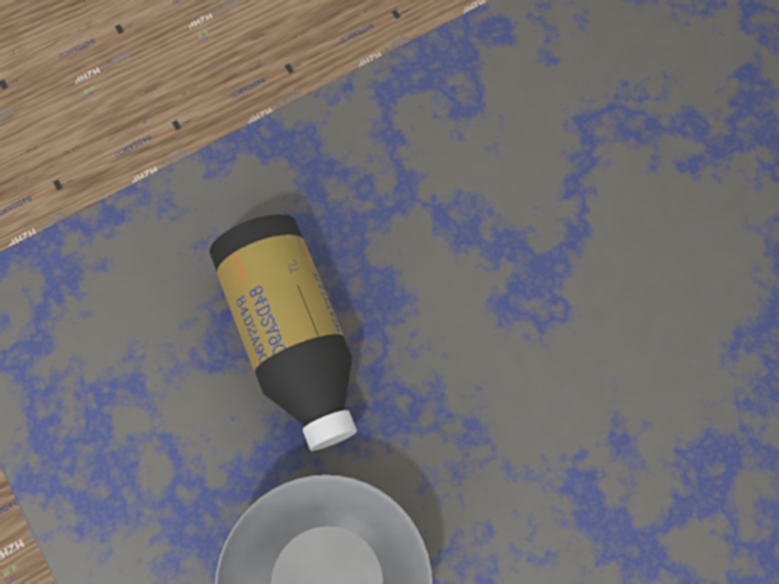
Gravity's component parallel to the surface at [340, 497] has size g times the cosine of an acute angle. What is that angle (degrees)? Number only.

34

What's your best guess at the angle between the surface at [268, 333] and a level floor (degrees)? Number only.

27

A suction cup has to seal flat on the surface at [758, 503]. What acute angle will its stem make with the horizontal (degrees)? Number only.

90

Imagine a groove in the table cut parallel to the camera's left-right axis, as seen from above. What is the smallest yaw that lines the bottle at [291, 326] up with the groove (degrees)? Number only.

67

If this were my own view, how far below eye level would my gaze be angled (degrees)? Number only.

72

